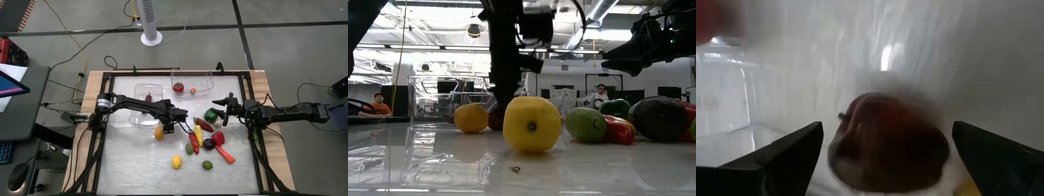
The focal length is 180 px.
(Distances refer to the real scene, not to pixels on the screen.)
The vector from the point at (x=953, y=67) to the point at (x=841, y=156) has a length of 9.7 cm.
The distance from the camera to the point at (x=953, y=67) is 12.5 cm.
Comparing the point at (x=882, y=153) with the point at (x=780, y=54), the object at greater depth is the point at (x=780, y=54).
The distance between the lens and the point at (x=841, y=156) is 9.1 cm.
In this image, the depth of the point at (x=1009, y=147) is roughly 7.0 cm.
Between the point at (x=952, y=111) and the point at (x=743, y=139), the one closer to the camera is the point at (x=952, y=111).
